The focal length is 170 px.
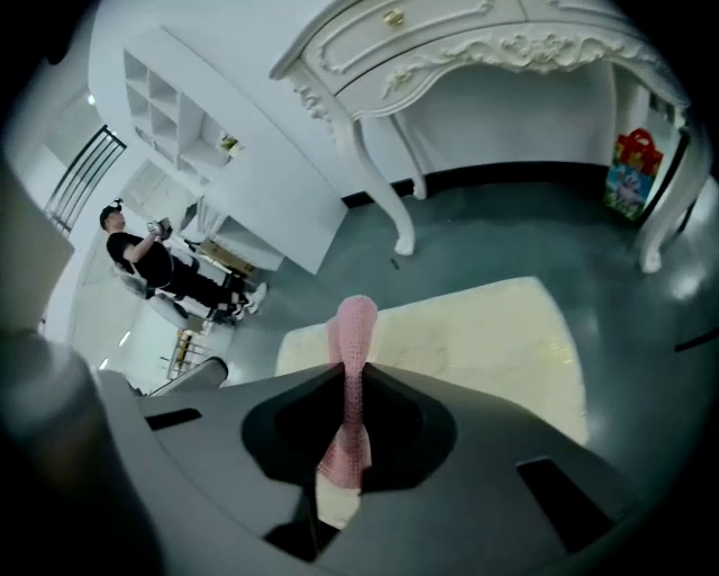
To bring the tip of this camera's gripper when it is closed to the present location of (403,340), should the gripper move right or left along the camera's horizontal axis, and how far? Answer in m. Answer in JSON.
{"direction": "right", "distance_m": 0.049}

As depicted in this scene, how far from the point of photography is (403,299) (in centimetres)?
63.9

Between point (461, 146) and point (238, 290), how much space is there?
93.82 inches

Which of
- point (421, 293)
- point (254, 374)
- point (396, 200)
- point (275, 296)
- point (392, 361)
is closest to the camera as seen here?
point (392, 361)

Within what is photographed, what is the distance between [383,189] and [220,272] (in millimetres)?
2301

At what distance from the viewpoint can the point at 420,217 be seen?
30.65 inches

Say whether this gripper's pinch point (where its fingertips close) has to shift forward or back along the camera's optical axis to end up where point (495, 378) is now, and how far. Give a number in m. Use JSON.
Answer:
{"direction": "back", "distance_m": 0.019}

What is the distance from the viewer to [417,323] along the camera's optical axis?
0.466 ft

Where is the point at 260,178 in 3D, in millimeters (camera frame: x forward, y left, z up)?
(734, 493, 534)

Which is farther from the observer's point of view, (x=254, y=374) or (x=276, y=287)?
(x=276, y=287)

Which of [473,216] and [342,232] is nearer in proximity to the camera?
[473,216]

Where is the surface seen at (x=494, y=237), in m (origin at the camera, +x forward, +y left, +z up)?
(0.522, -0.523, 0.163)

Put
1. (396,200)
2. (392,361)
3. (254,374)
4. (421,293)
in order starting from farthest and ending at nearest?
(254,374), (421,293), (396,200), (392,361)

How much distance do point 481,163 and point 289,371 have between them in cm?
100.3

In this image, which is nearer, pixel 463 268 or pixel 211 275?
pixel 463 268

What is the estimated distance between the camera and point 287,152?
0.81m

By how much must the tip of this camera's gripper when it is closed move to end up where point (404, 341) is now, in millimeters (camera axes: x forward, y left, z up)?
(33, -50, 1)

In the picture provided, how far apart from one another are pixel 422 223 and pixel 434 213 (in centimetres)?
7.8

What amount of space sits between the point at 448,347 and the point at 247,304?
5.563ft

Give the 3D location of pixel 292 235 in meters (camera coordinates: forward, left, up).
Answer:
(0.918, 0.357, 0.260)

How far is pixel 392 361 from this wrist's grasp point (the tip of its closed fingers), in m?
0.05

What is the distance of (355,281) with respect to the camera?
83.5cm

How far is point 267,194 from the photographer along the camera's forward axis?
2.557 ft

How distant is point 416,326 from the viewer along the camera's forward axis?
14.1 centimetres

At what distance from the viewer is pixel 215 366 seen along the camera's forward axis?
0.11 meters

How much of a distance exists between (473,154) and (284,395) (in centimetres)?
96.3

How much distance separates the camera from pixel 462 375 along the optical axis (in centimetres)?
10.2
